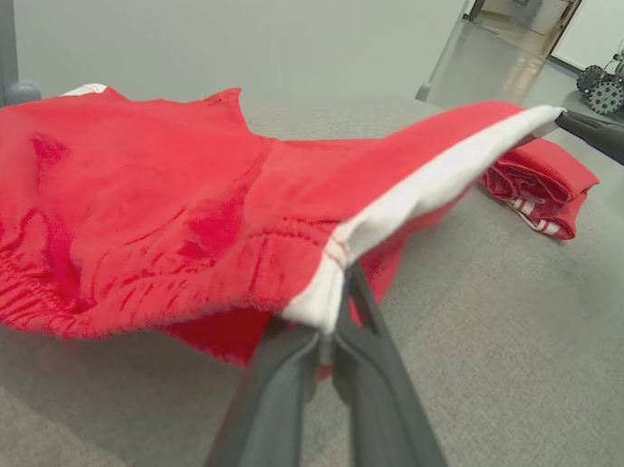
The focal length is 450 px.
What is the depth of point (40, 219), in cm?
17.0
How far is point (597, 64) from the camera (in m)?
3.090
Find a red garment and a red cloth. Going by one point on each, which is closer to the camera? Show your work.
Red garment: at (54, 202), depth ~ 17.6 cm
Red cloth: at (536, 179), depth ~ 39.2 cm
Comparison: 17.6 < 39.2
Closer to the camera: red garment
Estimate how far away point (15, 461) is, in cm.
14.3
